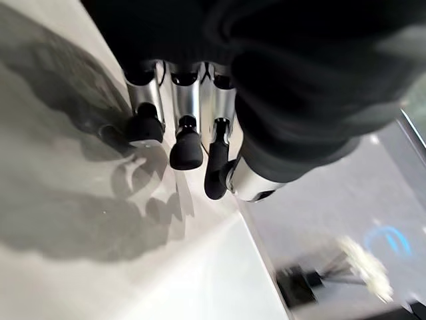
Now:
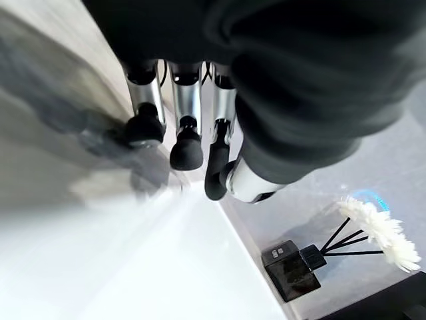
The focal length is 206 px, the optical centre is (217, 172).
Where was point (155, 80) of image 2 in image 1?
on the gripper
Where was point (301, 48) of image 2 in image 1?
on the gripper
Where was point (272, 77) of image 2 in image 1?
on the gripper
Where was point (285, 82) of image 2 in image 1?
on the gripper
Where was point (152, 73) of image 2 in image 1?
on the gripper
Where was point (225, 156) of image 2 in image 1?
on the gripper
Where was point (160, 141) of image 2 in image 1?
on the gripper
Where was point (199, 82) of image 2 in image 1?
on the gripper
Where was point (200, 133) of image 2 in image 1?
on the gripper
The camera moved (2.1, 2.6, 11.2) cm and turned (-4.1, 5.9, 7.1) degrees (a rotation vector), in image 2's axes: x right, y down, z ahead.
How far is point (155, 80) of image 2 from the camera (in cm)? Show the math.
In image 1: it moves with the camera, so can't triangulate
Depth ≈ 10.7 cm
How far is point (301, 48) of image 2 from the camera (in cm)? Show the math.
In image 1: it moves with the camera, so can't triangulate
Depth ≈ 4.5 cm
